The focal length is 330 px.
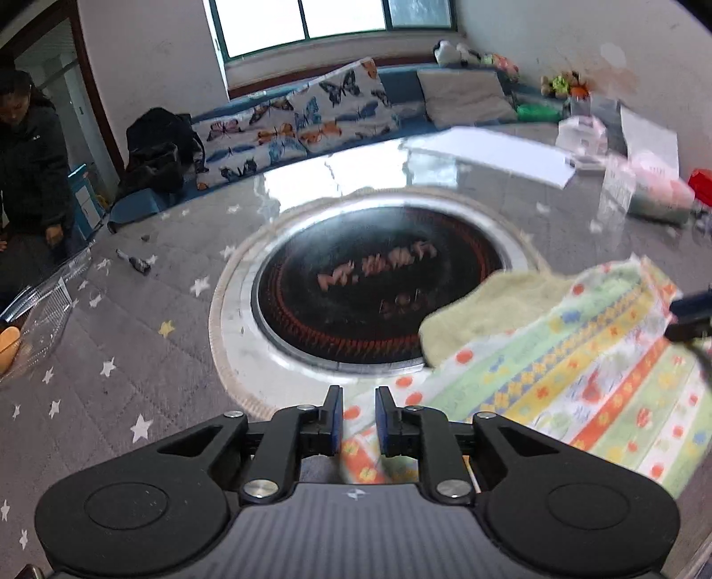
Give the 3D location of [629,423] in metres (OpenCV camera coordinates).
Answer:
(0.143, 0.058, 0.123)

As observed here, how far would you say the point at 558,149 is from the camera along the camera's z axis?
0.460 meters

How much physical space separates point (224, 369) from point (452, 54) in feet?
7.797

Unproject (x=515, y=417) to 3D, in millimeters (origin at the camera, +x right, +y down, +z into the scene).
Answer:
(75, 50, 141)

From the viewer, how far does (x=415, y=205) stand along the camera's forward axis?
36.1cm

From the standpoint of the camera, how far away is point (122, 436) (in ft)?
0.637

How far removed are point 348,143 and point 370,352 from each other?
1.640 meters

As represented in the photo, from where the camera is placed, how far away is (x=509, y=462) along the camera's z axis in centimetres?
6.6

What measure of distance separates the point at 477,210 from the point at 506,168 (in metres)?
0.146

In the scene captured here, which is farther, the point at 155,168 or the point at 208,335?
the point at 155,168

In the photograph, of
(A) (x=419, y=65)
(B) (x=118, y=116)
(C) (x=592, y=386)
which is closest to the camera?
(C) (x=592, y=386)

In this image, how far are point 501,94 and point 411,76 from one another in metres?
0.618

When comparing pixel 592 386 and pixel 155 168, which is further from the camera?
pixel 155 168

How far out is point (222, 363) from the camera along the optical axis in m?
0.235

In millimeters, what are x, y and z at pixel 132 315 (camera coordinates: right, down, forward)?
(-242, 3, 296)

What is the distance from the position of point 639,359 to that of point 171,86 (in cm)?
221.0

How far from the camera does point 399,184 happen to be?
1.331 ft

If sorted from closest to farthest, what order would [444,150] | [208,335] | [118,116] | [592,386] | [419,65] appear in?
[592,386] < [208,335] < [444,150] < [118,116] < [419,65]

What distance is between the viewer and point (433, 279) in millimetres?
270

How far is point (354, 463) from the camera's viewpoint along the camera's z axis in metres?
0.138

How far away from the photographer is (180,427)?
0.648 feet

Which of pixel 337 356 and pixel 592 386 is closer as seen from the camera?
pixel 592 386

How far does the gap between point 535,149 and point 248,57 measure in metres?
2.406
